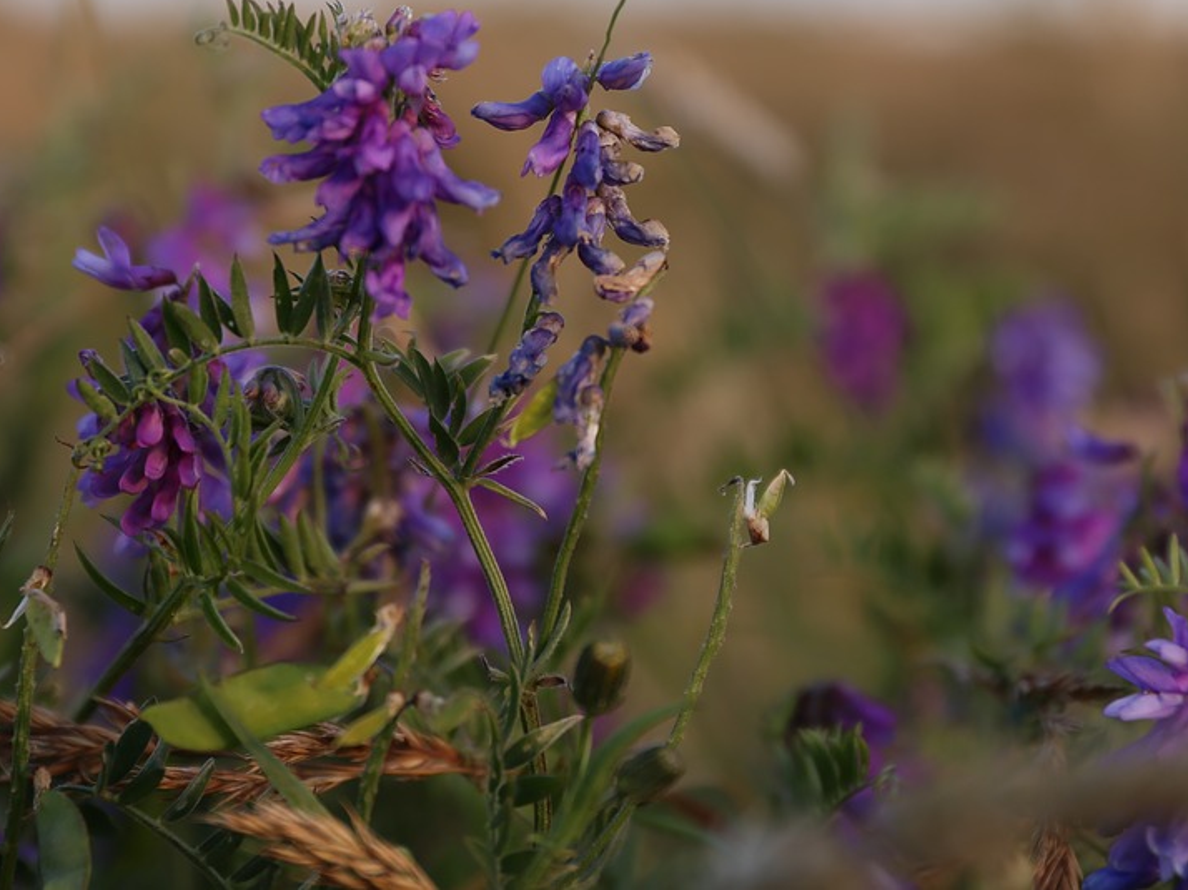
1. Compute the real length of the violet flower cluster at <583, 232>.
4.9 cm
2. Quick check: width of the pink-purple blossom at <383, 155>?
2.8 cm
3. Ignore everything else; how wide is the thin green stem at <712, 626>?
0.2 cm
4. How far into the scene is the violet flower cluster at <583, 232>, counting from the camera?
30.3 cm
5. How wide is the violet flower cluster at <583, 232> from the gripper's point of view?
2.0 cm
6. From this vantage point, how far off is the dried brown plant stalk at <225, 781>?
29.7 cm
